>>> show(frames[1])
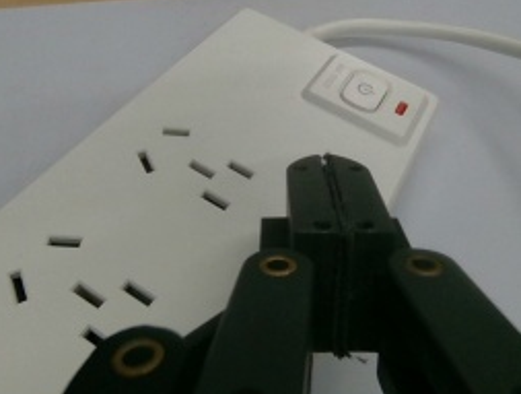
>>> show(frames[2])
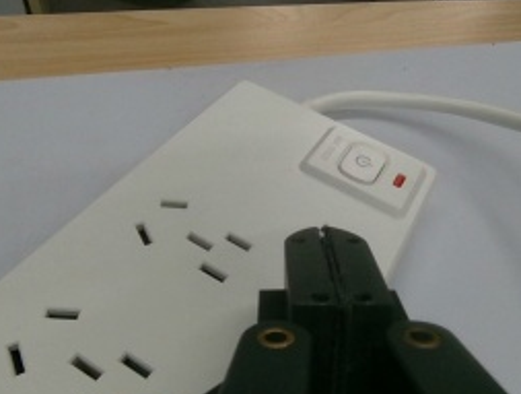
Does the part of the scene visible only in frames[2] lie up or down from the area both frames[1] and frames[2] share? Up
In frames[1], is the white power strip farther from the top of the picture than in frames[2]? No
